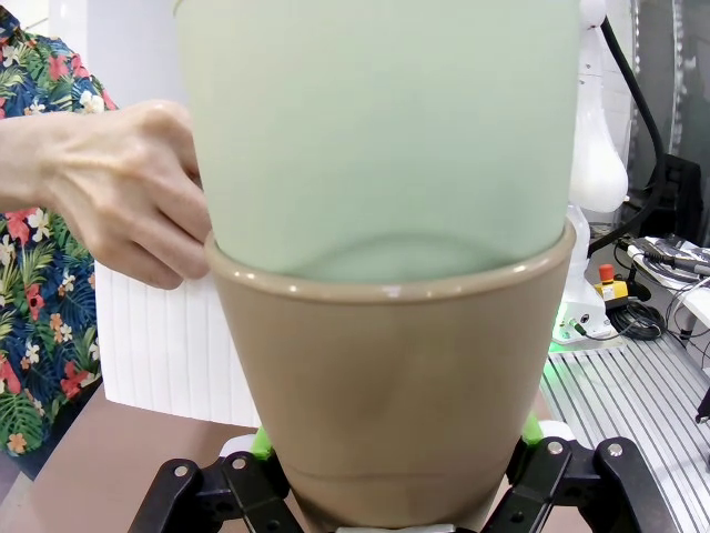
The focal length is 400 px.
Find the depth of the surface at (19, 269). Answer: 0.44m.
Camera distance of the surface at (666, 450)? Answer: About 0.48m from the camera.
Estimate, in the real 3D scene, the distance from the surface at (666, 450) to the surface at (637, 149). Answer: 3.67m or so.
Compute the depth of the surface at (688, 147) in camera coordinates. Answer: 2.33m from the camera.
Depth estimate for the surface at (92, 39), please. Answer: Roughly 1.32m from the viewpoint.
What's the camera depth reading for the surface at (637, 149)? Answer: 3.05m, roughly.
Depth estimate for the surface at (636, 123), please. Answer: About 3.00m from the camera.
